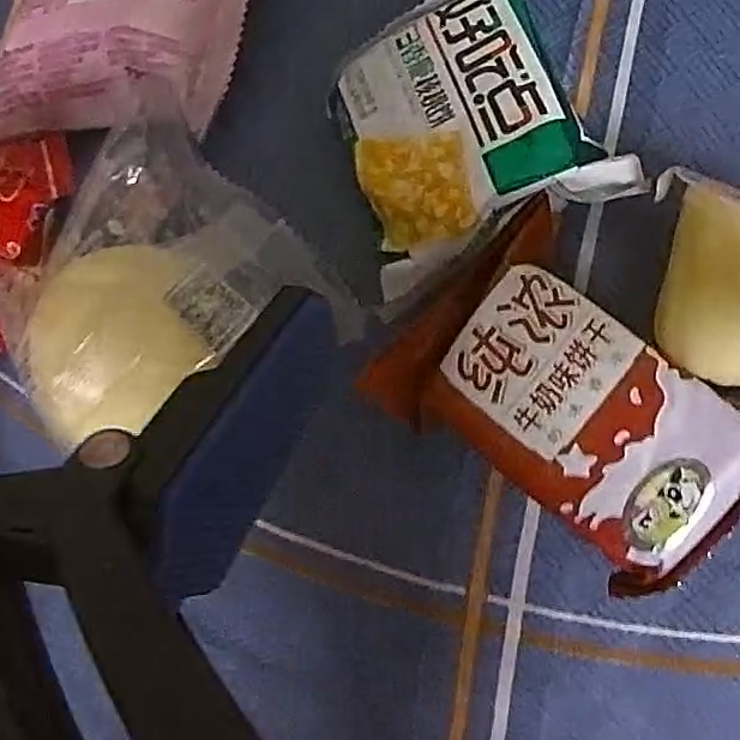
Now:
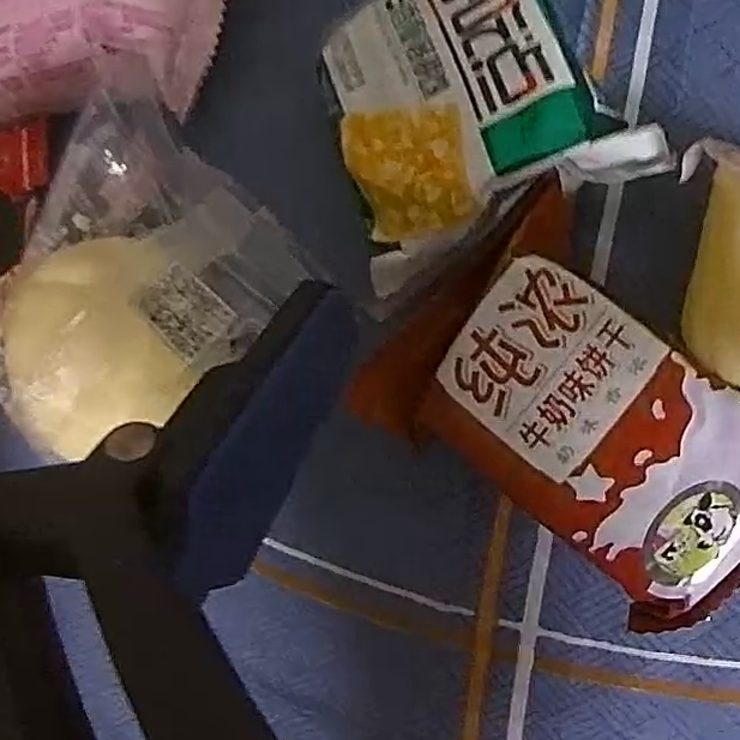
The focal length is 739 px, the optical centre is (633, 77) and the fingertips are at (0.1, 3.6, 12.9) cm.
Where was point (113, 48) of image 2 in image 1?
[138, 71]
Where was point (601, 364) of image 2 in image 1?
[585, 357]
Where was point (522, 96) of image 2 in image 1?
[518, 126]
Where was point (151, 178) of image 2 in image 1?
[177, 190]
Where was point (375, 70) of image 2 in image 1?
[387, 100]
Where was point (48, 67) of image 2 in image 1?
[71, 86]
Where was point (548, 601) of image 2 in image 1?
[535, 576]
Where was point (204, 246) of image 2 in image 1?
[227, 253]
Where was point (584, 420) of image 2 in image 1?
[571, 405]
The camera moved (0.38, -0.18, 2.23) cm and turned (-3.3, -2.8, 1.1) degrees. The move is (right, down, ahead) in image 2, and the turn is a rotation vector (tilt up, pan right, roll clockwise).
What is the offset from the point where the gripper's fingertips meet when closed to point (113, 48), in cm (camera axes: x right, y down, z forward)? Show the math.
Match in image 1: (138, 71)
Lens distortion: too large to triangulate
Depth by eye ≈ 15.1 cm
Right of the camera ≈ -13.0 cm
Down from the camera ≈ -0.7 cm
From the fingertips = (right, down, depth) − fingertips = (-13.0, -0.7, 15.1) − (0.1, 3.6, 12.9) = (-13.1, -4.3, 2.2) cm
Would closing now pinch that exact spot? no
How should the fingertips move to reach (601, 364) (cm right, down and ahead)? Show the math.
Match in image 1: (585, 357)
Lens distortion: significant, but it mostly cancels in the depth
Corrected for the turn = (585, 357) rotated by (3.3, 2.8, -1.1) degrees = (627, 309)
Shift in y = 309 − 364 = -55 px
Pixels from centre = 309 − 77 = 232 px
Depth = (focal length × move down − pixels from centre × move ahead) ÷ shift = (739 × (-0.18) − 232 × 2.23) ÷ (-55) = (-133.02 − 517.36) ÷ (-55) = -650.38 ÷ (-55) = 11.8 cm
Right of the camera ≈ -0.5 cm
Down from the camera ≈ 4.8 cm
From the fingertips = (right, down, depth) − fingertips = (-0.5, 4.8, 11.8) − (0.1, 3.6, 12.9) = (-0.6, 1.2, -1.1) cm
Would closing now pinch that exact spot? yes
